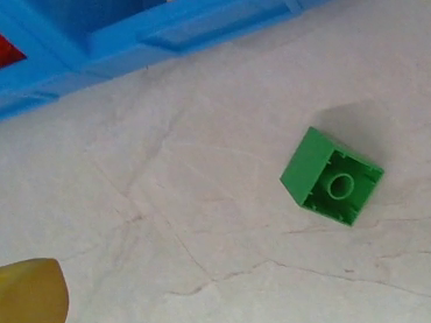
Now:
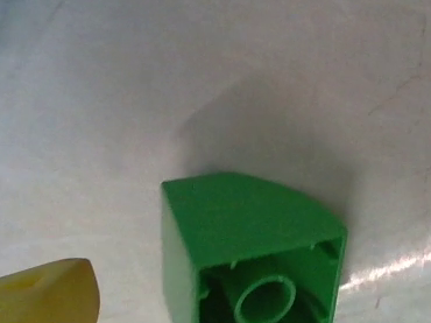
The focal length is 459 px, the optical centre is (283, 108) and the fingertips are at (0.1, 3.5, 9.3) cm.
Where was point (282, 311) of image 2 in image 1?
[344, 195]
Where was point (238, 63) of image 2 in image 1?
[362, 93]
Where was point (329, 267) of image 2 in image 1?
[369, 185]
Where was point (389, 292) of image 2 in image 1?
[384, 218]
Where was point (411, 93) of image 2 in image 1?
[428, 129]
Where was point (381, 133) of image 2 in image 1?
[409, 142]
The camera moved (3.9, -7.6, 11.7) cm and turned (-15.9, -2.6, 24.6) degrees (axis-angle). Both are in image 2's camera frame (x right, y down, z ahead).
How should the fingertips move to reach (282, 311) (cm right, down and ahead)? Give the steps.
In image 1: (344, 195)
Lens distortion: small
Without the rotation = (344, 195) rotated by (15.9, 2.6, -24.6) degrees = (368, 33)
Parallax in y = 33 − 311 = -278 px
Pixels from centre = 33 − 108 = -75 px
Depth = (focal length × move down − pixels from centre × move ahead) / parallax = (459 × (-7.6) − (-75) × 11.7) / (-278) = (-3488.4 − (-877.5)) / (-278) = -2610.9 / (-278) = 9.4 cm
Right of the camera = (x − centre x) × depth / focal length = (282 − 283) × 9.4 / 459 = 0.0 cm
Down from the camera = (y − centre y) × depth / focal length = (311 − 108) × 9.4 / 459 = 4.2 cm
From the fingertips = (right, down, depth) − fingertips = (0.0, 4.2, 9.4) − (0.1, 3.5, 9.3) = (-0.1, 0.7, 0.1) cm
If I closed now, would that point be between the fingertips? yes
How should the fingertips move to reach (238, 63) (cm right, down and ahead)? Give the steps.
In image 1: (362, 93)
Lens distortion: small
Without the rotation = (362, 93) rotated by (15.9, 2.6, -24.6) degrees = (346, -75)
Parallax in y = -75 − 63 = -138 px
Pixels from centre = -75 − 108 = -183 px
Depth = (focal length × move down − pixels from centre × move ahead) / parallax = (459 × (-7.6) − (-183) × 11.7) / (-138) = (-3488.4 − (-2141.1)) / (-138) = -1347.3 / (-138) = 9.8 cm
Right of the camera = (x − centre x) × depth / focal length = (238 − 283) × 9.8 / 459 = -1.0 cm
Down from the camera = (y − centre y) × depth / focal length = (63 − 108) × 9.8 / 459 = -1.0 cm
From the fingertips = (right, down, depth) − fingertips = (-1.0, -1.0, 9.8) − (0.1, 3.5, 9.3) = (-1.1, -4.5, 0.5) cm
If I closed now, would that point be between the fingertips? no
